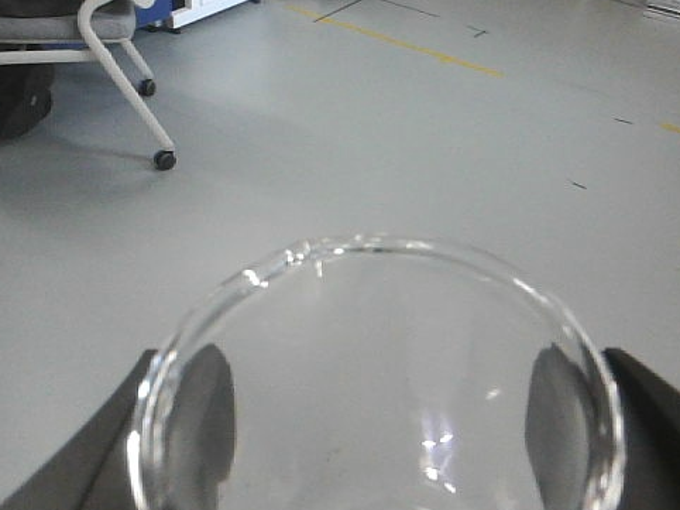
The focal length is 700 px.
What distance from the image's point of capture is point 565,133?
256.1cm

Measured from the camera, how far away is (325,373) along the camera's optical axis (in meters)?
0.181

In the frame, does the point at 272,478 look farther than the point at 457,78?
No

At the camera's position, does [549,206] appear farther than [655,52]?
No

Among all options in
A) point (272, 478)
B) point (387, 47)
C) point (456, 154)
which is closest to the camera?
point (272, 478)

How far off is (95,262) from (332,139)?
36.08 inches

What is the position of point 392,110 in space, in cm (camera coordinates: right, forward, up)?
(19.6, 256.1, 53.7)

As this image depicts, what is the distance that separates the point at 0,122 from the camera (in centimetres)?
202.3

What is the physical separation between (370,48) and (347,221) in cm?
131.8

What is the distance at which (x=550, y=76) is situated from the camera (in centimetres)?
297.4

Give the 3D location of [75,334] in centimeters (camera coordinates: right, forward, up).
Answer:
(-57.0, 156.9, -16.9)

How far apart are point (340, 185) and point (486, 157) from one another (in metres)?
0.563

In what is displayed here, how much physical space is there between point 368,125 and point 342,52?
0.640 m

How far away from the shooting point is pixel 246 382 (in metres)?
0.146

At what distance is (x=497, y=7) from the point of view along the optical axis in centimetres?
364.6

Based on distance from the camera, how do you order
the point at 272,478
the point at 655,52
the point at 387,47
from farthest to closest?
the point at 655,52, the point at 387,47, the point at 272,478

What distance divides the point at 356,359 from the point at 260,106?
2336mm

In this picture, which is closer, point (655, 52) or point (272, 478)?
point (272, 478)

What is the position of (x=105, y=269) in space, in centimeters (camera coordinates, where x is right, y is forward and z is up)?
(-56.7, 173.9, -3.2)

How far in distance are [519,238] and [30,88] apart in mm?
1451

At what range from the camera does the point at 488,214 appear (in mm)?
2079

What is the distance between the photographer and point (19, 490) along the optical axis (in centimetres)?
9.4

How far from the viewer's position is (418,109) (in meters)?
2.593
